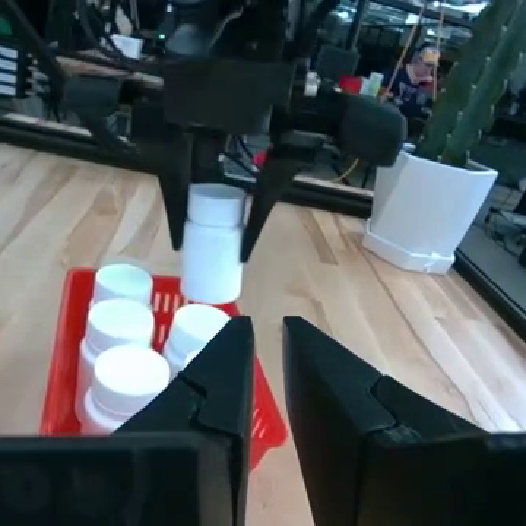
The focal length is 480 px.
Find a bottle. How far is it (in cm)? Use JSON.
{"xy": [214, 227], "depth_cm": 28.8}
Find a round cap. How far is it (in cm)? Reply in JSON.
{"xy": [133, 370], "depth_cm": 22.6}
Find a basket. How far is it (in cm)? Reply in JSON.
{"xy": [266, 406], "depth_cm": 24.8}
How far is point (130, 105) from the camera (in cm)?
26.5
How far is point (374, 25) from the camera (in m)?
3.50
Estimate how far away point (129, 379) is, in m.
0.22
